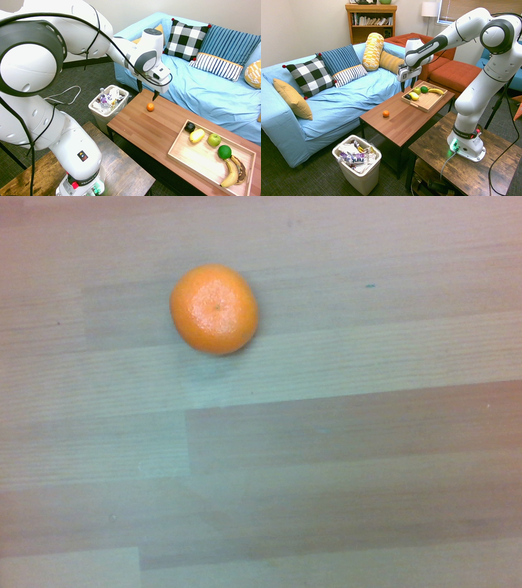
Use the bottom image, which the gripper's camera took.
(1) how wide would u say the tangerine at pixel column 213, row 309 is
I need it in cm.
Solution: 5.2 centimeters
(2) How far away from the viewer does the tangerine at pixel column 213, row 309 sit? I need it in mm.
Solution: 408 millimeters
